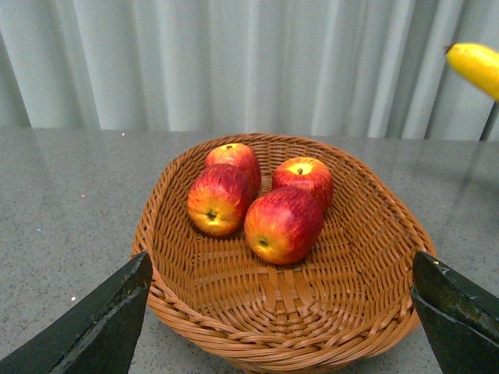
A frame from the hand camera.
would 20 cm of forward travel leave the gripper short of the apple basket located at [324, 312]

No

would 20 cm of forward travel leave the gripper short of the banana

Yes

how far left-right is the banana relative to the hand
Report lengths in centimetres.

right by 25

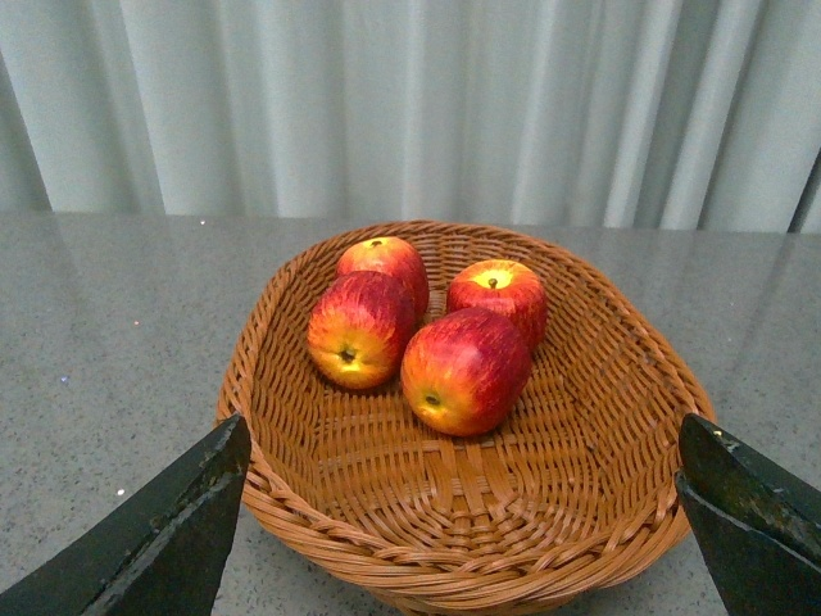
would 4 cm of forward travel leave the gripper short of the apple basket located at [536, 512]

Yes

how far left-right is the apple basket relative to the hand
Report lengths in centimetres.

right by 5

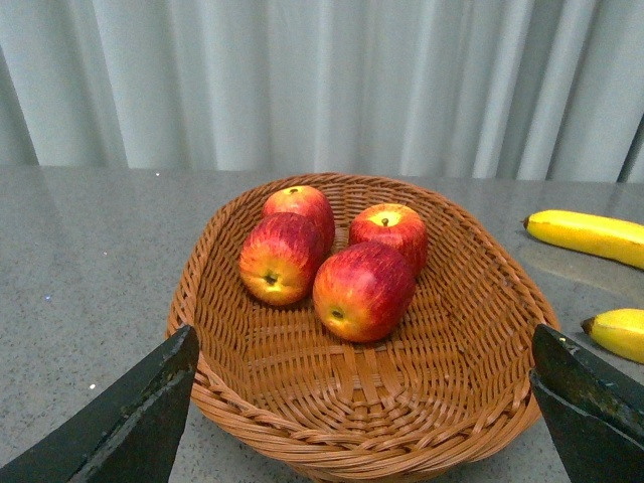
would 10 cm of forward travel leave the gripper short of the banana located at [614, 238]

Yes

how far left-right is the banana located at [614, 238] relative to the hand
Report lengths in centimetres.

right by 30

